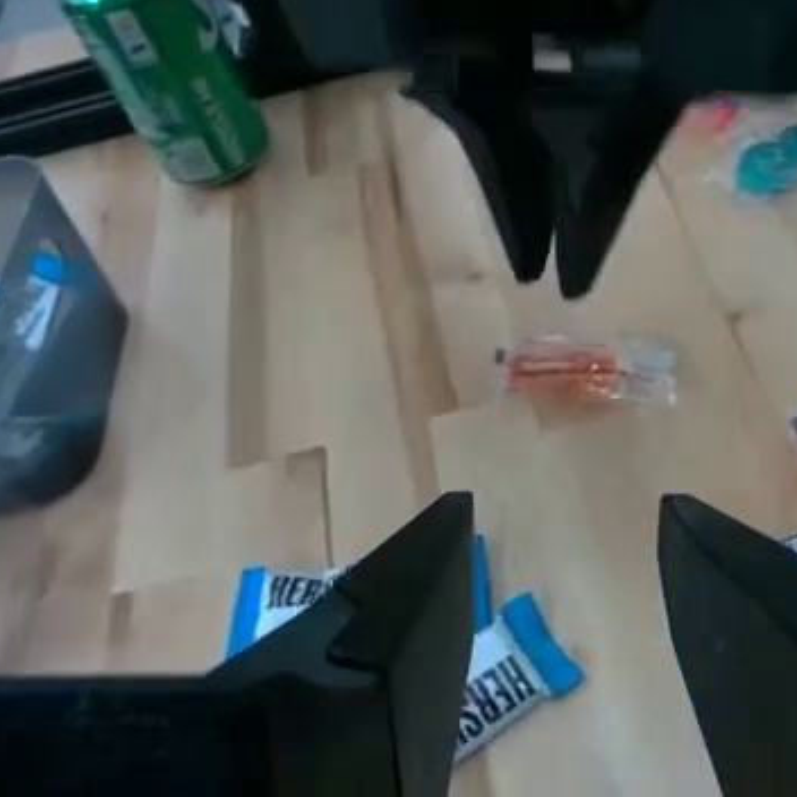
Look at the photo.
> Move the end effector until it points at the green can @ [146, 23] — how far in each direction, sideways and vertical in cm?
left by 17.8 centimeters, up by 10.3 centimeters
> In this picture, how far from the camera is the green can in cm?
34.1 centimeters
